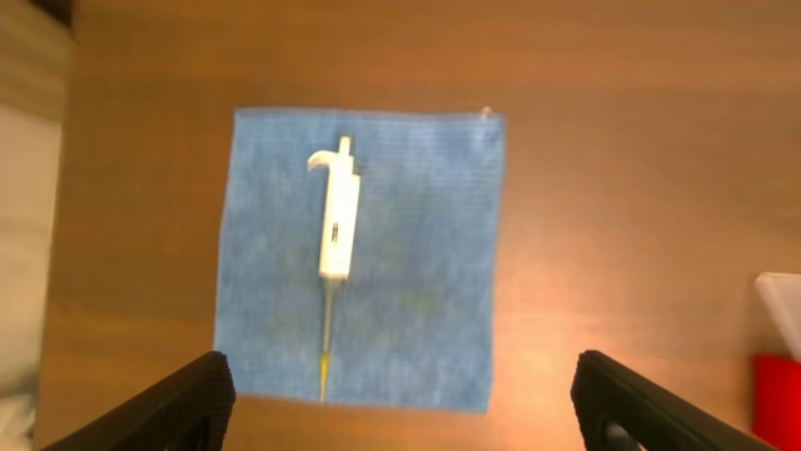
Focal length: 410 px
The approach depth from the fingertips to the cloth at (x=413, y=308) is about 26.5 cm.
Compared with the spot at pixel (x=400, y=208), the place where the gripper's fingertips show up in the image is lower.
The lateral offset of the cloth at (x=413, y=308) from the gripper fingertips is 0.5 cm to the right.
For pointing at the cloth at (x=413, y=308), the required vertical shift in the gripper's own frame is down.
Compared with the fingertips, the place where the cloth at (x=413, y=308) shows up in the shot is higher.
